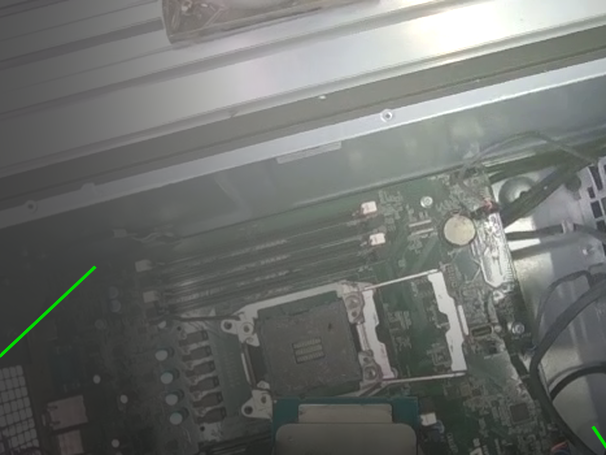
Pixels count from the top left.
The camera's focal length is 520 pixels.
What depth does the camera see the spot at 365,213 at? 324 mm
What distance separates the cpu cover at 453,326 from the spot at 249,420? 143 mm
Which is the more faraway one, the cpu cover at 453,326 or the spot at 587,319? the spot at 587,319
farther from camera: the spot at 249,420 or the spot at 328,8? the spot at 328,8
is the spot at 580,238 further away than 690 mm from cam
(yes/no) no
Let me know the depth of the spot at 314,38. 386 mm
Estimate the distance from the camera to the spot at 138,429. 325 mm
